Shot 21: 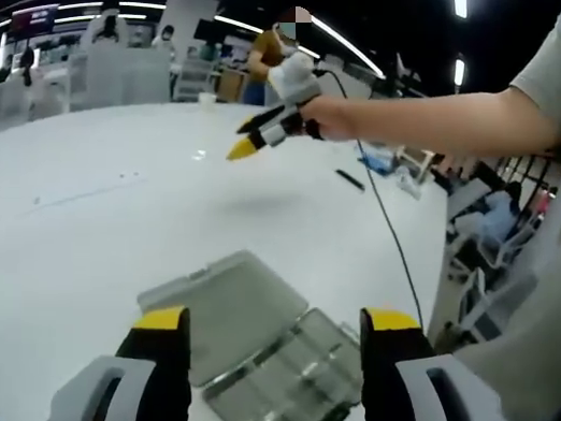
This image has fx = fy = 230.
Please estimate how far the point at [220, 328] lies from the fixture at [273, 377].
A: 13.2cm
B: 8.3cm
B: 8.3cm

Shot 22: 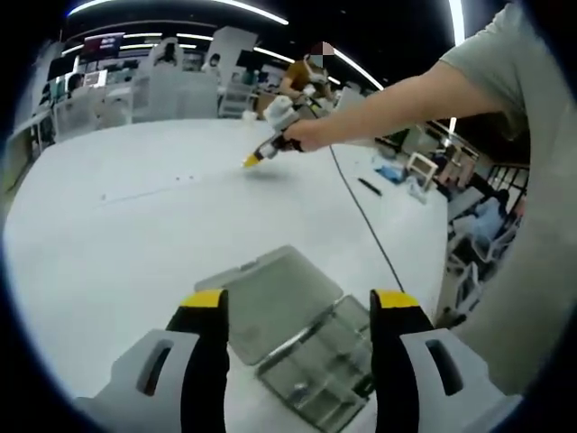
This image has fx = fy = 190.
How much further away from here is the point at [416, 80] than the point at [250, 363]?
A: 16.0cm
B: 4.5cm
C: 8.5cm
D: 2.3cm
C: 8.5cm

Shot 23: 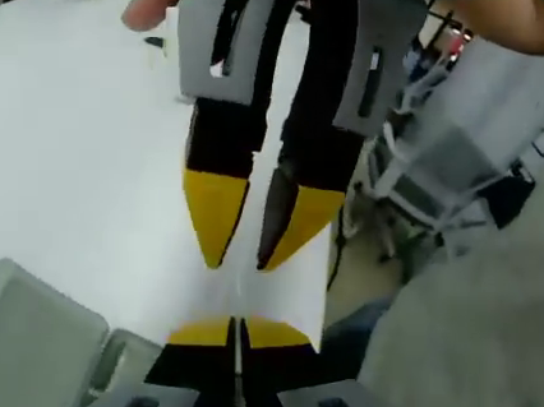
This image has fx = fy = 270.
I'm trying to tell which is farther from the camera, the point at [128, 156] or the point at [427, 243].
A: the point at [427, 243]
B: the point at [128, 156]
A: the point at [427, 243]

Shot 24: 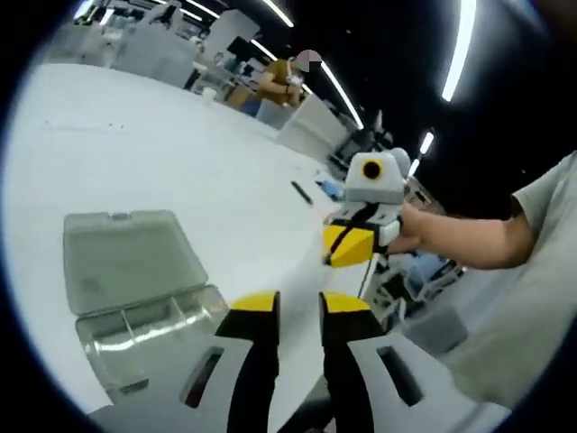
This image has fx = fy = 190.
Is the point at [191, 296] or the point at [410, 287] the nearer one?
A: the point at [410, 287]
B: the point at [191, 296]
B: the point at [191, 296]

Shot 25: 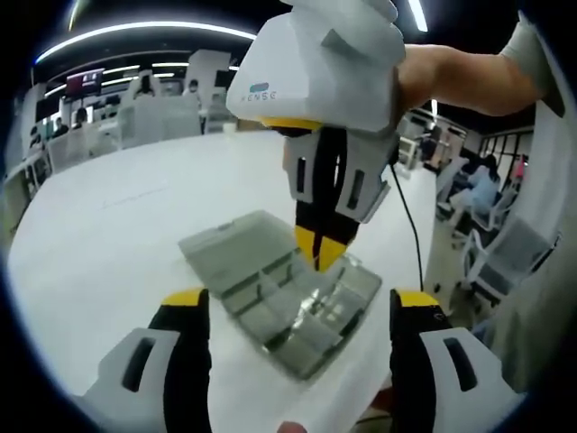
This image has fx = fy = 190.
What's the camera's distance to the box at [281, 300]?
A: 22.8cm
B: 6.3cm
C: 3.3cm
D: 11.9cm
A: 22.8cm

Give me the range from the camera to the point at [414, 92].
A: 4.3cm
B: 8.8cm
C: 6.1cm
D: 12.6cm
B: 8.8cm

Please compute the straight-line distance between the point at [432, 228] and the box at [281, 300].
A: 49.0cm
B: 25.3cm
A: 49.0cm

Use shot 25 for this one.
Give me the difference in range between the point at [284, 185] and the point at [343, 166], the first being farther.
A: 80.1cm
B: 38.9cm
B: 38.9cm

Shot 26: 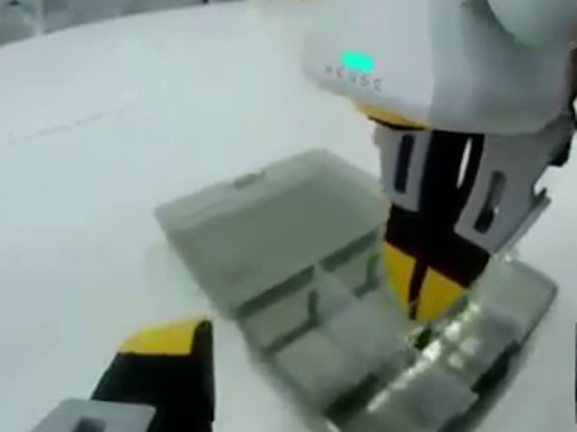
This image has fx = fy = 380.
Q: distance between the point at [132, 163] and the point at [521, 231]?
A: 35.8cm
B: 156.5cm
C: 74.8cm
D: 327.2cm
A: 35.8cm

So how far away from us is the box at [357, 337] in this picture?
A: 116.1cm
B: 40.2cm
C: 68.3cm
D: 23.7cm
D: 23.7cm

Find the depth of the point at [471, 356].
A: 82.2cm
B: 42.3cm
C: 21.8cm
C: 21.8cm

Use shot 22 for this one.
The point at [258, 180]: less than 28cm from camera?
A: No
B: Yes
A: No

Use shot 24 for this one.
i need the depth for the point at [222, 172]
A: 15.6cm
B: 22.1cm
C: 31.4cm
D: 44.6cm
D: 44.6cm

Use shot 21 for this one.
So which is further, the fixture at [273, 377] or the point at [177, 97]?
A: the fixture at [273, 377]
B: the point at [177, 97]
B: the point at [177, 97]

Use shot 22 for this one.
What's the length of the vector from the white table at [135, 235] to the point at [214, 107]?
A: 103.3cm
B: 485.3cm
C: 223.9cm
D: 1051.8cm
A: 103.3cm

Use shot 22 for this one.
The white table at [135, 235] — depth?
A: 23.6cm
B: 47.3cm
A: 23.6cm

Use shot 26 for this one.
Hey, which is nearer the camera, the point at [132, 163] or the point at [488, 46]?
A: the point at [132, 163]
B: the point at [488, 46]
B: the point at [488, 46]

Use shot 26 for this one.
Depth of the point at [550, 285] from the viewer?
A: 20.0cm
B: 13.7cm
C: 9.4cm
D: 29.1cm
A: 20.0cm

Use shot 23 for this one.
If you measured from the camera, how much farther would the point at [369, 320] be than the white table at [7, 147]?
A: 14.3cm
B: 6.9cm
A: 14.3cm

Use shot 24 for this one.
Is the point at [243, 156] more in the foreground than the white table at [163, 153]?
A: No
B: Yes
A: No

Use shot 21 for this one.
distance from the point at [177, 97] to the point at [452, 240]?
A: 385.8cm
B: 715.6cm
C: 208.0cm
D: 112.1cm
A: 385.8cm

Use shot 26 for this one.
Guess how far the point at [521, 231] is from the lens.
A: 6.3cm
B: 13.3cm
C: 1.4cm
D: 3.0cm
B: 13.3cm

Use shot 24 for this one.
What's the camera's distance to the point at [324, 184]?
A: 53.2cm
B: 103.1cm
B: 103.1cm

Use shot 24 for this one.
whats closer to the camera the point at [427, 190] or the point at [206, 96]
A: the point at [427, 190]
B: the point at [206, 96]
B: the point at [206, 96]

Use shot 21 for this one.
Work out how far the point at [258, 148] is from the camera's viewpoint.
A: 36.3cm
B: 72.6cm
A: 36.3cm

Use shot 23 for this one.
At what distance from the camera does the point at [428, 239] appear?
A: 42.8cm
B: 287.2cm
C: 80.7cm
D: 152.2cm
D: 152.2cm

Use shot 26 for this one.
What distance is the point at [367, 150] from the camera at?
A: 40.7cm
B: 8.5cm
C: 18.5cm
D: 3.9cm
A: 40.7cm

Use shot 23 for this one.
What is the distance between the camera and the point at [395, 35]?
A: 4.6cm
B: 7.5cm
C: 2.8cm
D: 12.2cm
B: 7.5cm

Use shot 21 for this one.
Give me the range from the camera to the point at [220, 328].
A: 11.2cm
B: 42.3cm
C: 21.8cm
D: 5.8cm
C: 21.8cm

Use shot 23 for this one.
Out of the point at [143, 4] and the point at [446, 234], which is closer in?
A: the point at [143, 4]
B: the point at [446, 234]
A: the point at [143, 4]

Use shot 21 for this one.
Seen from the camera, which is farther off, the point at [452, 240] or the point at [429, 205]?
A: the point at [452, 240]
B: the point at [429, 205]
A: the point at [452, 240]

